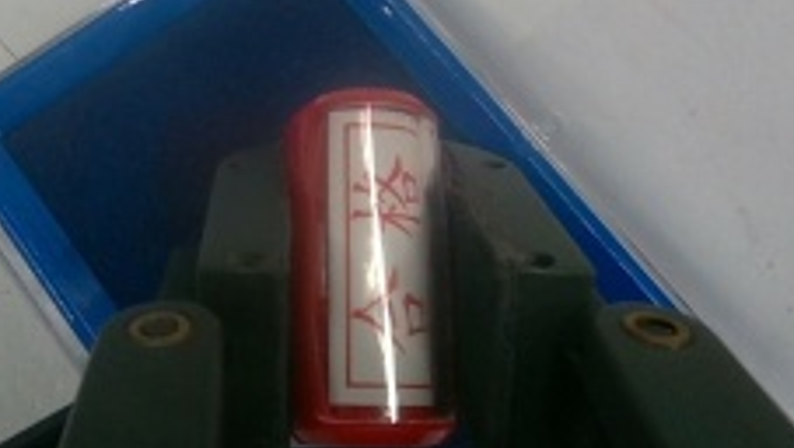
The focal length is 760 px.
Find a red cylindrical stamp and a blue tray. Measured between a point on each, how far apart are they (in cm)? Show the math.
Red cylindrical stamp: at (362, 155), depth ≈ 9.1 cm
Blue tray: at (96, 134), depth ≈ 13.3 cm
Difference across the image ≈ 4.3 cm
Depth difference = 13.3 − 9.1 = 4.2 cm
Total distance = √(difference across the image² + depth difference²) = √(4.3² + 4.2²) = 6.0 cm
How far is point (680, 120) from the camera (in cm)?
15.5
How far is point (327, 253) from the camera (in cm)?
8.7
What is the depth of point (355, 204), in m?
0.089
